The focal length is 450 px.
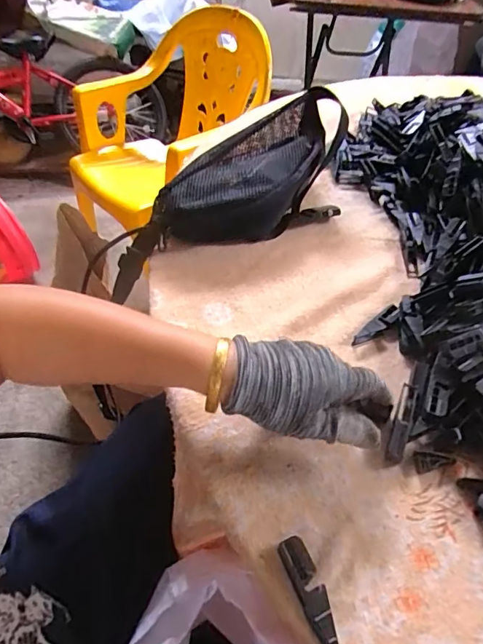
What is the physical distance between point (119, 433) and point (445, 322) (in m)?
0.343

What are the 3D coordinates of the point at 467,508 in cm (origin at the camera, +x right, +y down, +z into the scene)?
(16.2, 13.2, 32.7)

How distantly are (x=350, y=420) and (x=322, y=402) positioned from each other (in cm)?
2.5

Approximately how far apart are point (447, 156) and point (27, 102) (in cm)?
165.7

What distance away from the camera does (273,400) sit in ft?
0.989

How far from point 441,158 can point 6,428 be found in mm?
1132

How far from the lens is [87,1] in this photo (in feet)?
5.434

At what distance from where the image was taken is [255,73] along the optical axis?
49.78 inches

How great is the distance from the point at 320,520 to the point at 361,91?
0.880 meters

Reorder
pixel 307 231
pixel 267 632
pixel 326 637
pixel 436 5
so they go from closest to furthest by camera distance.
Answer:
pixel 326 637
pixel 267 632
pixel 307 231
pixel 436 5

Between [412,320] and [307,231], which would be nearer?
[412,320]

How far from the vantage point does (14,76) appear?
1.569 metres

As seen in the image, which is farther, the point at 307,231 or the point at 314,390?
the point at 307,231

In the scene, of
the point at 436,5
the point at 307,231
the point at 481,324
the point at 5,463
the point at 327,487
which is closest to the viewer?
the point at 327,487

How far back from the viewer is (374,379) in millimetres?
337

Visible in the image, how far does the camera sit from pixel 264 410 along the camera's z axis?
303 millimetres

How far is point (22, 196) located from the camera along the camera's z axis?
68.46 inches

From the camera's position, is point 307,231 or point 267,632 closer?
point 267,632

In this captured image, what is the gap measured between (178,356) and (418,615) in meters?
0.221

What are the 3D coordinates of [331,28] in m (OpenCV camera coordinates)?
(0.392, -1.274, 1.841)

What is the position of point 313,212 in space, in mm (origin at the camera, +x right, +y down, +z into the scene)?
(88, -135, 534)

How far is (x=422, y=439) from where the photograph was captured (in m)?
0.361

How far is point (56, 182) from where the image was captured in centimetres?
181.8
